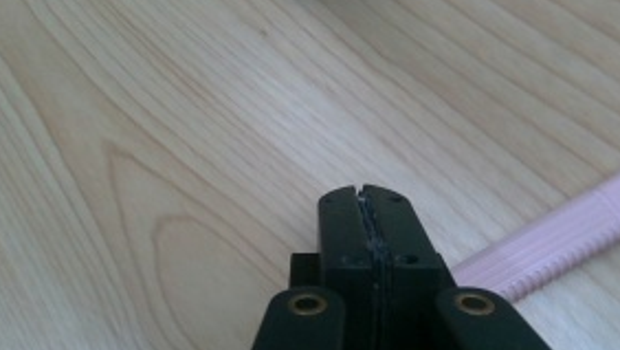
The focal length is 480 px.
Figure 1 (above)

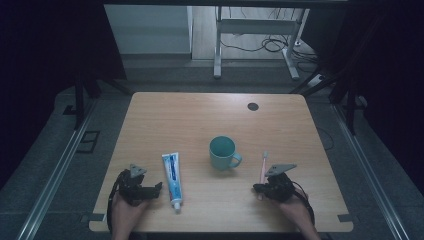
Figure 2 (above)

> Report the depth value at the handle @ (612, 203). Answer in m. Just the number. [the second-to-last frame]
0.110
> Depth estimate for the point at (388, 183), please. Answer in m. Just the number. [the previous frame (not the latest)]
0.122
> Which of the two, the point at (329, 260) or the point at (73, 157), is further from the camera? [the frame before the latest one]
point at (73, 157)
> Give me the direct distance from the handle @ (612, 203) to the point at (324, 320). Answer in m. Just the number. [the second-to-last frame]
0.083
